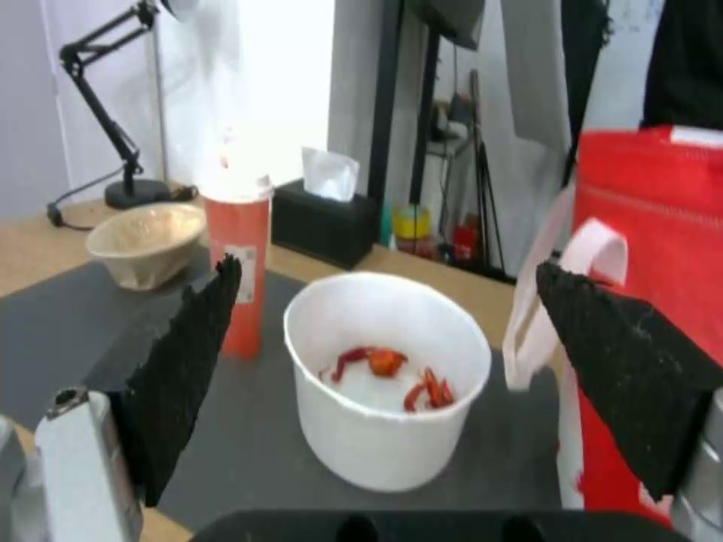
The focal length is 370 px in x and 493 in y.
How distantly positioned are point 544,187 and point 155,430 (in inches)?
123.40

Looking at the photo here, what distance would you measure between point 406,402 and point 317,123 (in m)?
0.61

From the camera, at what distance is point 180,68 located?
100.9 centimetres

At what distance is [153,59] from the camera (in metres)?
1.00

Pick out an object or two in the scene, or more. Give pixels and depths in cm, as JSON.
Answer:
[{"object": "white bowl", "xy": [388, 385], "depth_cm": 49.5}, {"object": "cup", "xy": [242, 327], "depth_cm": 48.4}]

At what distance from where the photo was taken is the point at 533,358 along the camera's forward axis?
0.843ft

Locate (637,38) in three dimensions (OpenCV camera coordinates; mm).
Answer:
(1760, -1125, 2325)

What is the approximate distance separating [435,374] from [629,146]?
13.14 inches

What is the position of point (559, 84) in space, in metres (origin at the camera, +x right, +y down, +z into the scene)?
(0.769, -0.550, 1.426)

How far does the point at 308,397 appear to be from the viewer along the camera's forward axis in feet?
1.20

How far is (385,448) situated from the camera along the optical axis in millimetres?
341

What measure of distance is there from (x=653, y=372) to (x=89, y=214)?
3.274 ft

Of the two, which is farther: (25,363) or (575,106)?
(575,106)

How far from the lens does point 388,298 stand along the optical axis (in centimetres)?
52.7

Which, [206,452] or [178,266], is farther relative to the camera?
[178,266]

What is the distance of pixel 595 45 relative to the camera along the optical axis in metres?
1.53

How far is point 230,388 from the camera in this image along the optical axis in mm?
454

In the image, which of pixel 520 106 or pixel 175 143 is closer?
pixel 175 143
